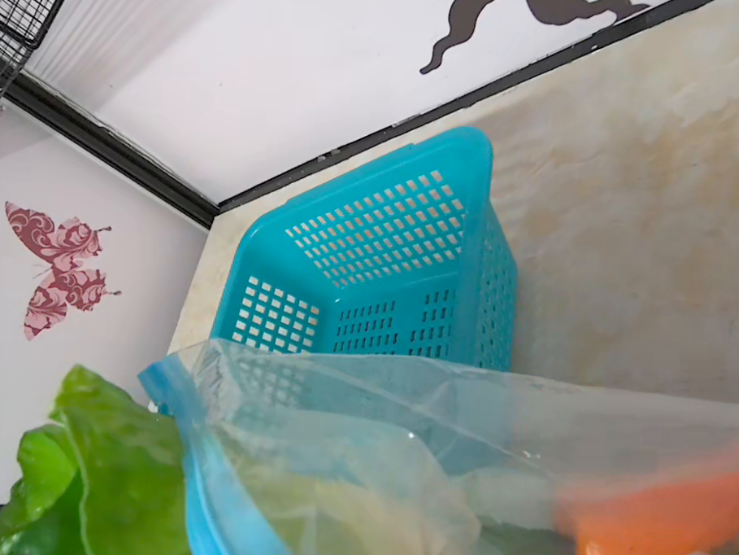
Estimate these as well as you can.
The actual distance between the spot at (x=252, y=38) and the spot at (x=532, y=92) is close to 29 cm.
From the camera's viewpoint, the farther of the spot at (x=252, y=38) and the spot at (x=662, y=25) is the spot at (x=252, y=38).
Of the pair the spot at (x=532, y=92) and the spot at (x=129, y=216), the one farther out is the spot at (x=129, y=216).
